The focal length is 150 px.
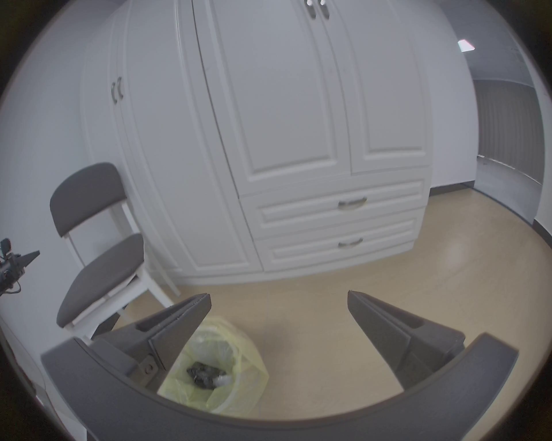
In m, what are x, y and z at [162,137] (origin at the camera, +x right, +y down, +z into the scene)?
(-0.402, -0.295, 0.405)

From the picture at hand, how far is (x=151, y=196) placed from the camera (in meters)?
0.512

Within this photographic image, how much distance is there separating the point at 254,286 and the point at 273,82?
82.9cm

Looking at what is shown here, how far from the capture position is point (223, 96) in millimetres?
355

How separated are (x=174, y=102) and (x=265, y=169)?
1.295 ft

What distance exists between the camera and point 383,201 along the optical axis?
50.0 centimetres

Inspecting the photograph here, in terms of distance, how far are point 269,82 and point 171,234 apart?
708mm

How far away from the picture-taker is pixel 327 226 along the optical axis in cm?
55.7

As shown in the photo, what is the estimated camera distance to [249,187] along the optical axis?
0.495 meters

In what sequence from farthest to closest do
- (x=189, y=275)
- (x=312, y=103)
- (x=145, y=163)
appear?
(x=189, y=275) → (x=145, y=163) → (x=312, y=103)

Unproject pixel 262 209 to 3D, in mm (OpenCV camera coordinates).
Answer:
(-47, -38, 531)

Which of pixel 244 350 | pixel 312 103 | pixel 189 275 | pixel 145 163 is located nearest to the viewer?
pixel 244 350

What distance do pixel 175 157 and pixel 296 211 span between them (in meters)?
0.481

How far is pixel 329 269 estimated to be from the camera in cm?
67.6

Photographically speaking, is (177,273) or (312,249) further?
(177,273)

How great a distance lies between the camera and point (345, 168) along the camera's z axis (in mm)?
453

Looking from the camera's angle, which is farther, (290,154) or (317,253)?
(317,253)

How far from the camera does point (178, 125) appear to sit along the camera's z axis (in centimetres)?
39.0

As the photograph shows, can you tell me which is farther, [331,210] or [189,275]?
[189,275]

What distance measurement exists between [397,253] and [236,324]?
84.7 centimetres

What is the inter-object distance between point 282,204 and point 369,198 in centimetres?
32.4

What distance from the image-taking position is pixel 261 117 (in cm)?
38.9

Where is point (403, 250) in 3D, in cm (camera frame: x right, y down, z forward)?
(66.9, 15.9, 62.6)
